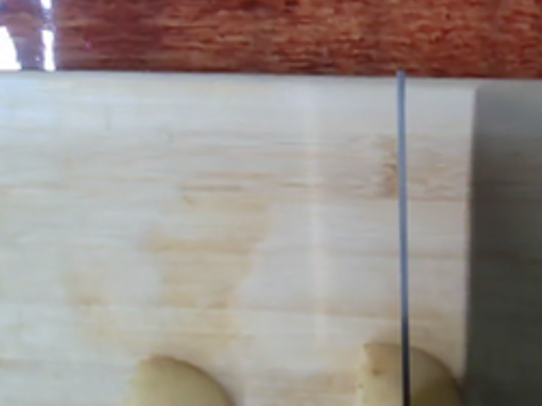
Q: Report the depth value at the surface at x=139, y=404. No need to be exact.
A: Depth: 0.34m.
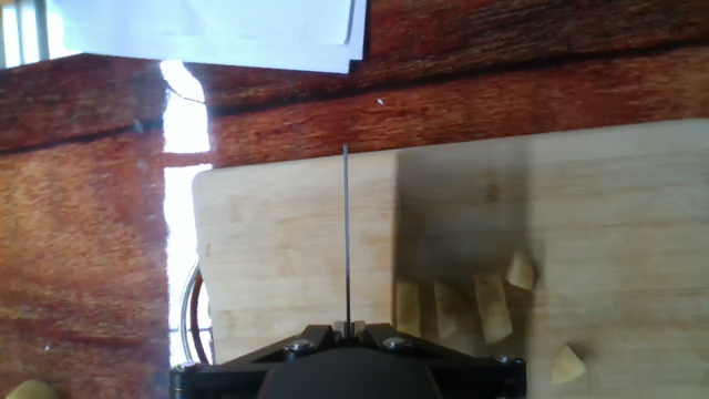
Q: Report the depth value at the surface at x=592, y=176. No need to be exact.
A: Depth: 0.30m.
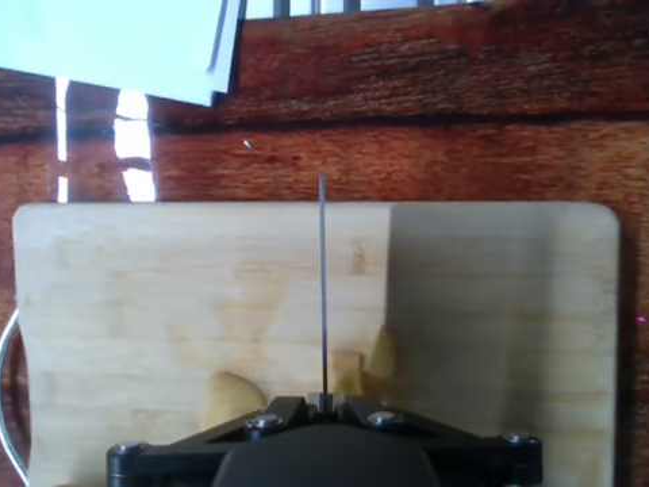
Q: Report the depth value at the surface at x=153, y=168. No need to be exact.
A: Depth: 0.36m.
